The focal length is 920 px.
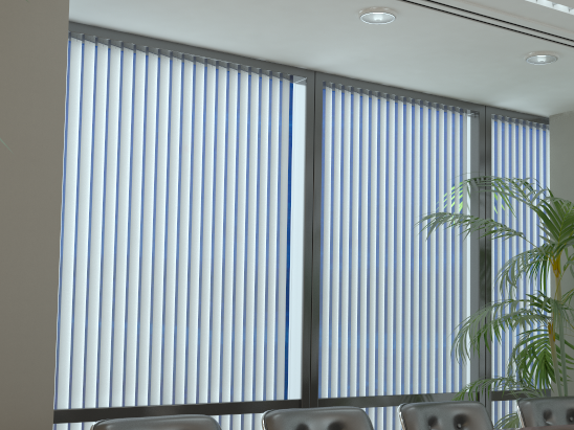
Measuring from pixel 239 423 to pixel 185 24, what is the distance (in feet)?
8.35

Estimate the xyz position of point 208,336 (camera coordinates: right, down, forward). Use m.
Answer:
(-0.50, 0.78, 5.98)

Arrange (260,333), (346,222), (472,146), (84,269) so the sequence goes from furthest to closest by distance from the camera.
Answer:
(472,146) > (346,222) > (260,333) > (84,269)

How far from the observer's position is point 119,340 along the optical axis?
18.5 feet

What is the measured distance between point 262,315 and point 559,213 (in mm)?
2140

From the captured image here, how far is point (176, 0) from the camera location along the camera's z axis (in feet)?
16.9

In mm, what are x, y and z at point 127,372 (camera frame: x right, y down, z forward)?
(-963, 959, 5644)

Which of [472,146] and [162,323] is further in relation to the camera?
[472,146]

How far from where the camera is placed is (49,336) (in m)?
4.67

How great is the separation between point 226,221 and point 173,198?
15.4 inches

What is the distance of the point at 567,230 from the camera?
6329 millimetres

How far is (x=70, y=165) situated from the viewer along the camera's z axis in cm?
560

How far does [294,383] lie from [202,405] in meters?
0.73

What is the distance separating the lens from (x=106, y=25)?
5.63 meters

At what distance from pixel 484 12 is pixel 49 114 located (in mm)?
2397

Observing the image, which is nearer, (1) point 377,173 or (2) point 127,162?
(2) point 127,162

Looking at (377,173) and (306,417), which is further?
(377,173)

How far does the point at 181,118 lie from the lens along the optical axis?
6.06 m

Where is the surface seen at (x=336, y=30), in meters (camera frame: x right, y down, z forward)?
(0.30, -1.10, 5.58)

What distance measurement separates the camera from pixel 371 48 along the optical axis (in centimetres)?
591

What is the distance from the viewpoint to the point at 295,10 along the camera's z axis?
5.26 metres

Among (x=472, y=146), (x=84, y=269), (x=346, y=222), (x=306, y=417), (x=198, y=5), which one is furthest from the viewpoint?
(x=472, y=146)

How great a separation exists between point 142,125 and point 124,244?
0.76 meters
